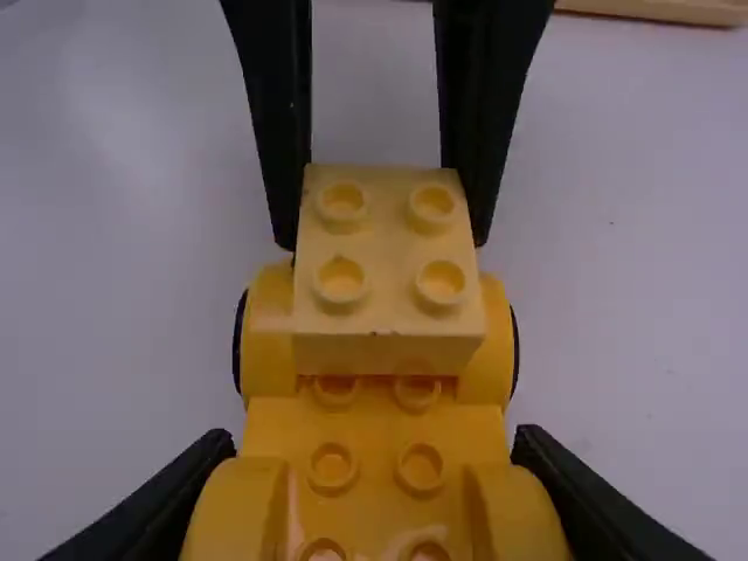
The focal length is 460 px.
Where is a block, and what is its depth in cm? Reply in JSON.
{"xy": [388, 303], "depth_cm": 7.8}
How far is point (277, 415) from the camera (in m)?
0.088
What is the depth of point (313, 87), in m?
0.232
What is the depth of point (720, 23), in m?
0.336
